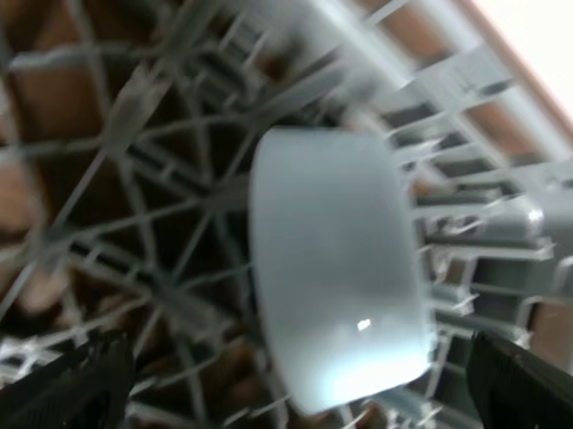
1. Does the white bowl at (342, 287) appear on the left or right relative to the tool tip?
right
2. Depth to the white bowl, please. Report lengths in centimetres. Write numbers in words.
twelve centimetres
